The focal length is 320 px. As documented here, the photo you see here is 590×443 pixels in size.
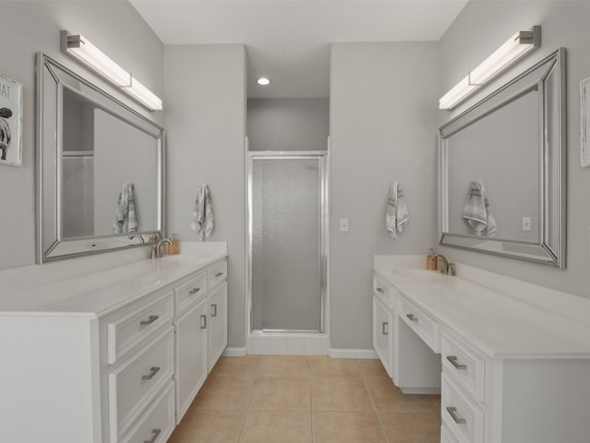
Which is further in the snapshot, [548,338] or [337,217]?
[337,217]

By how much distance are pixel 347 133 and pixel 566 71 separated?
1.53 metres

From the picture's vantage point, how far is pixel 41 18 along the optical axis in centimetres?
151

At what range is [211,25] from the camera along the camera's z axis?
250 centimetres

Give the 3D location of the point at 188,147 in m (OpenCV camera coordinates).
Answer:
(-0.93, -0.64, 2.77)

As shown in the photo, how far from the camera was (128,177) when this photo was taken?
86.6 inches

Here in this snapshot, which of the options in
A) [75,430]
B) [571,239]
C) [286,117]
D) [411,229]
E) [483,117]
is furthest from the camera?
[286,117]

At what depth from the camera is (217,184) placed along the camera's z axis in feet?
9.08

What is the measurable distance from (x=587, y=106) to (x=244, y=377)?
2559mm

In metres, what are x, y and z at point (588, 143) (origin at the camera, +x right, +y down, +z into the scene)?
(1.16, -0.31, 1.24)

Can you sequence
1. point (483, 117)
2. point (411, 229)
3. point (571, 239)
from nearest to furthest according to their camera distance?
point (571, 239) → point (483, 117) → point (411, 229)

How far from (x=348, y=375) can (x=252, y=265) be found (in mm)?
1282

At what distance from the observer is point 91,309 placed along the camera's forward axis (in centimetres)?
107

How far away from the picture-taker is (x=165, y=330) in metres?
1.57

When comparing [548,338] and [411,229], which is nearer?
[548,338]

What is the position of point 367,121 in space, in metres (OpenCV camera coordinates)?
(0.62, -0.85, 2.71)

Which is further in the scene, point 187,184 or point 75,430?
point 187,184

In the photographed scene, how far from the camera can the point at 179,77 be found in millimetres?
2791

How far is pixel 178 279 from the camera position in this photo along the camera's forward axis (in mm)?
1721

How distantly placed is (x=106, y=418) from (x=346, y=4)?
2725 millimetres

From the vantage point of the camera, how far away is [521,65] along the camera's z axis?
5.47ft

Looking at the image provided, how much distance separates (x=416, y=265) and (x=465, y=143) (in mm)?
1030

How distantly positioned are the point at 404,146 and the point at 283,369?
211 centimetres
